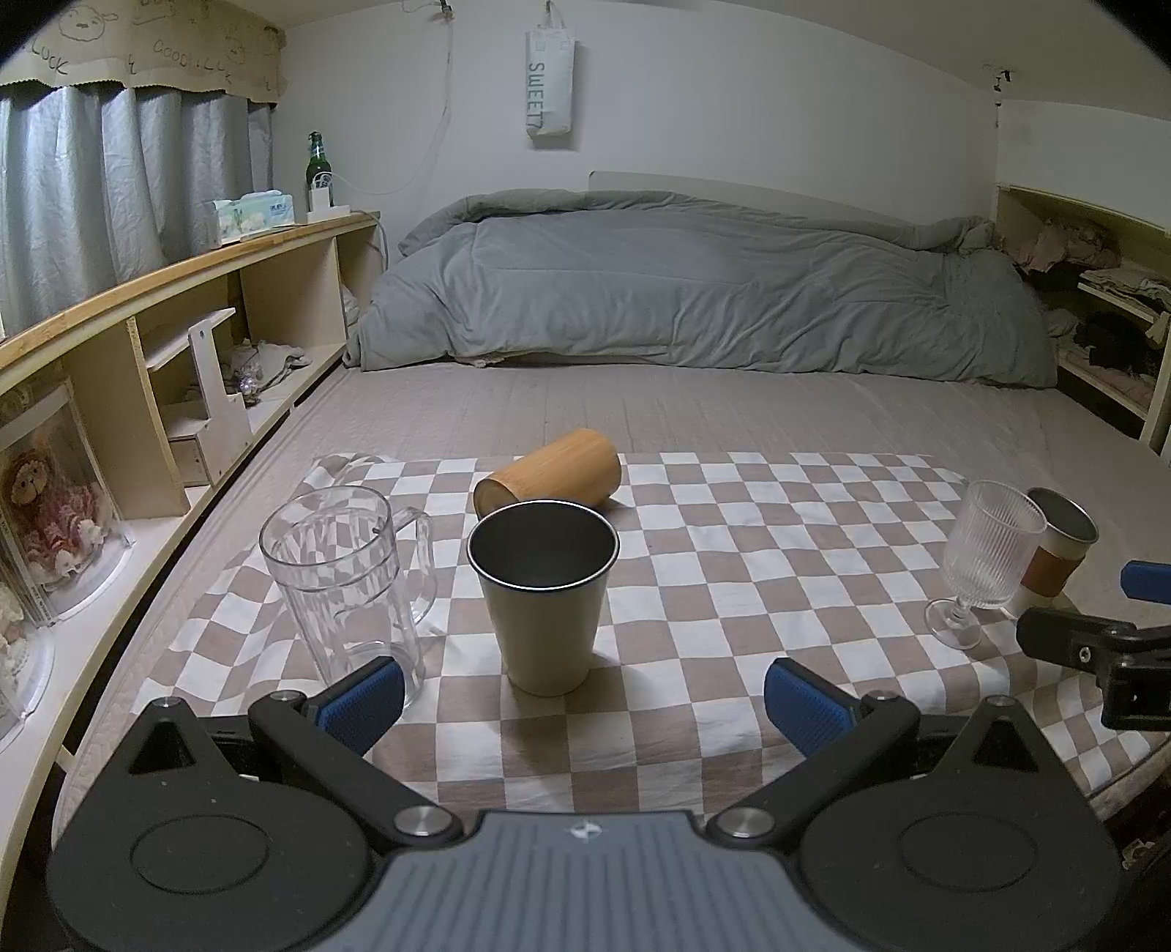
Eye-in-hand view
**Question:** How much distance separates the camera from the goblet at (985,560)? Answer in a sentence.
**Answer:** Relative to the camera, the goblet at (985,560) sits at a depth of 32.2 centimetres.

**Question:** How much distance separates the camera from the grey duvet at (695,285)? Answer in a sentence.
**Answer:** Relative to the camera, the grey duvet at (695,285) sits at a depth of 107.6 centimetres.

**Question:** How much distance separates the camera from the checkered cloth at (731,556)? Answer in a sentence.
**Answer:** Relative to the camera, the checkered cloth at (731,556) sits at a depth of 45.9 centimetres.

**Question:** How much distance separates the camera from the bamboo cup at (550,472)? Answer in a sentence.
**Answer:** Relative to the camera, the bamboo cup at (550,472) sits at a depth of 44.6 centimetres.

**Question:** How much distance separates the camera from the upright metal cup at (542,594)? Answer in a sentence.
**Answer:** Relative to the camera, the upright metal cup at (542,594) sits at a depth of 27.3 centimetres.

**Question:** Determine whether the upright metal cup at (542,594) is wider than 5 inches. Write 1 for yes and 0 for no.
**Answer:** 0

